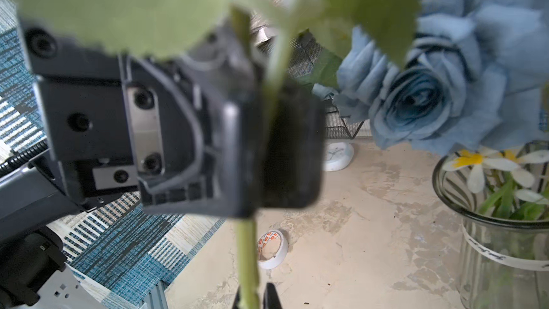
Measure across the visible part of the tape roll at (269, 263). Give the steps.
True size ≈ 9.3 cm
Opposite edges: (272, 229), (272, 268)
Size in the image = 268 - 229 = 39 px
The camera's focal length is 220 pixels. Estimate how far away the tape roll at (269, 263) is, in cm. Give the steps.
Depth = focal length * true size / size in the image = 220 * 9.3 / 39 = 52.5 cm
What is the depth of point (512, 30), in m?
0.079
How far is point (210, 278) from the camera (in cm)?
62.1
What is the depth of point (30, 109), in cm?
53.4
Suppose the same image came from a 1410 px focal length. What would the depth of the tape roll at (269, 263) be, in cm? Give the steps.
Depth = focal length * true size / size in the image = 1410 * 9.3 / 39 = 336.2 cm
